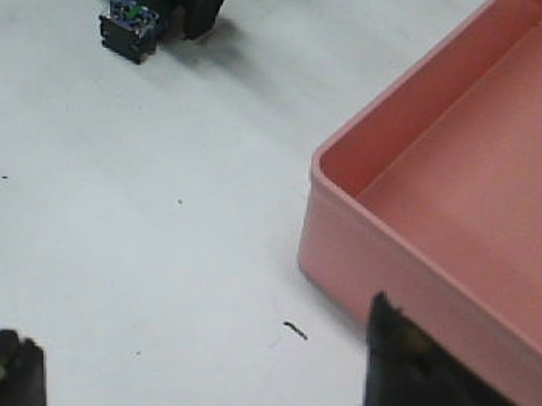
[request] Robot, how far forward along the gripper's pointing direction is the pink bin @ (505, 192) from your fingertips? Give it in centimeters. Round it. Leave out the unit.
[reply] 34
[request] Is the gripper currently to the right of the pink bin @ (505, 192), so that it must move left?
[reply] no
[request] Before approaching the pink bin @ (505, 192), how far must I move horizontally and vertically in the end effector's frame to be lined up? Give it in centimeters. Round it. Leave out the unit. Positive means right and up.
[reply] 19, -11
